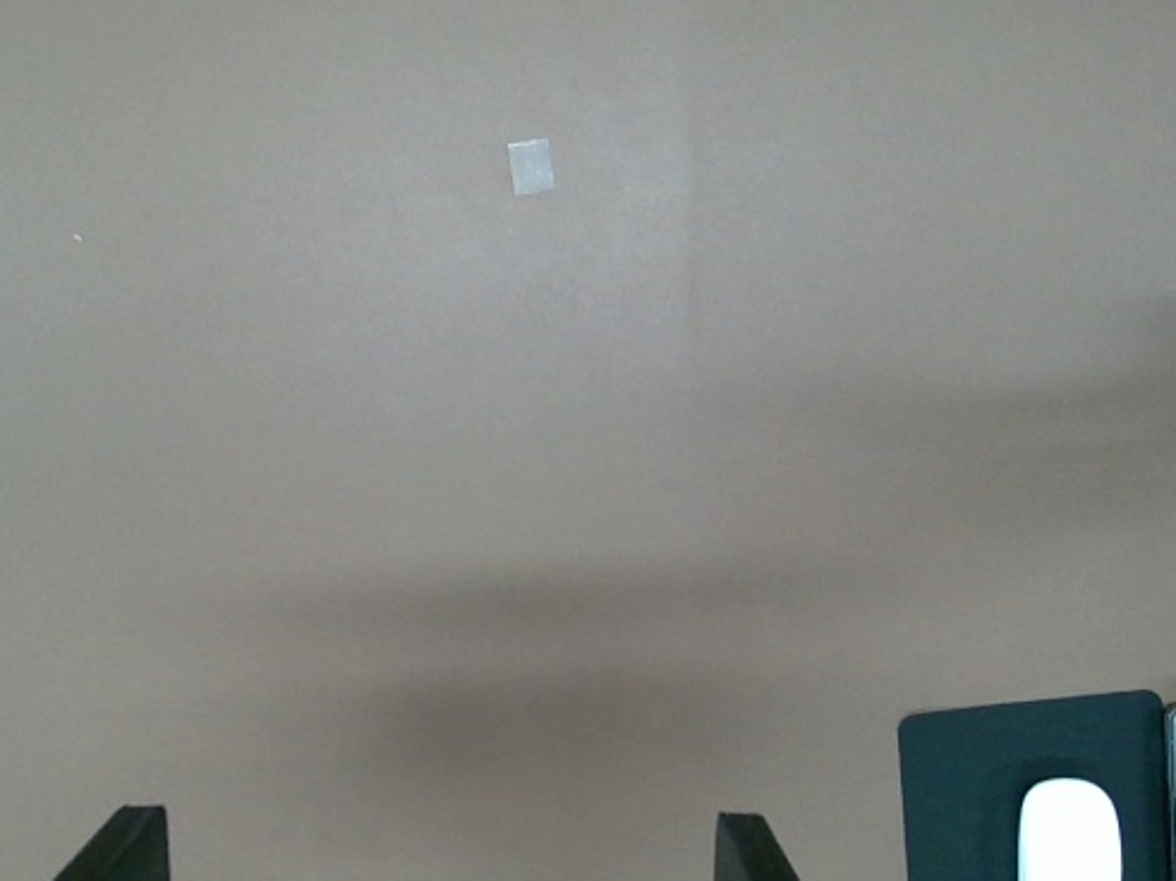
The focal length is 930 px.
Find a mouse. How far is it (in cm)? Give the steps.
Location: (1067, 824)
Edge pixels: (1019, 864), (1122, 864)
Size in the image = 1122 - 1019 = 103 px
Physical size ≈ 6.2 cm
Depth = focal length * physical size / size in the image = 930 * 6.2 / 103 = 56.0 cm
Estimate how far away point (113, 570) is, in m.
0.587
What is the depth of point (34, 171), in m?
0.558
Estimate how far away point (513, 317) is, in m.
0.557
